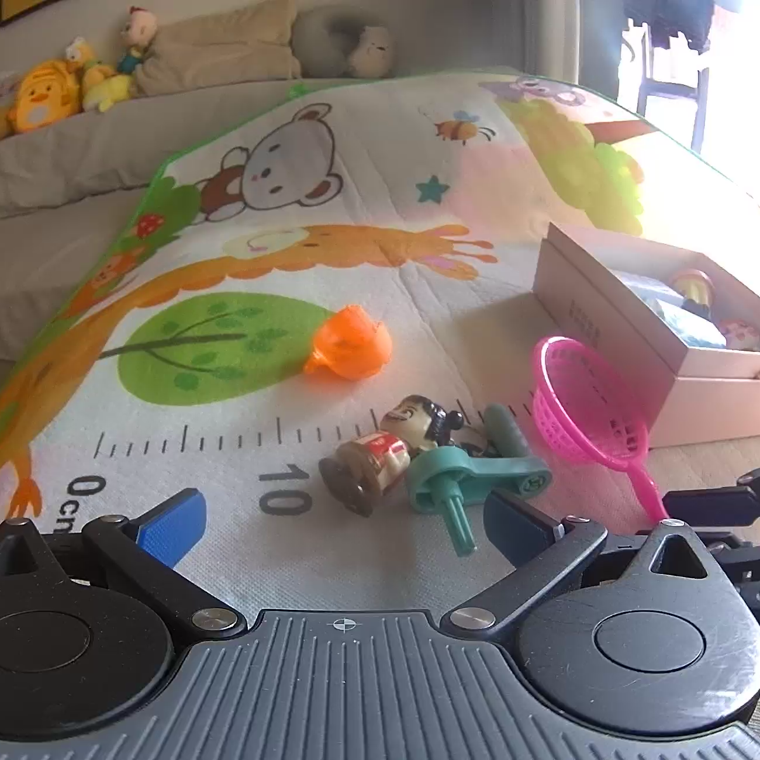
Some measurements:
Which way should a virtual pan shift the view, left or right, so that the pink box at (693, 394) drifts toward the edge?
left
If you packed items into a bag while scanning the picture left to right, would the pink toy strainer go in after the orange toy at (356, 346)?
yes
If this photo were cut into a left photo and a right photo, which one, right or left, would the pink toy strainer mostly fit into?
right
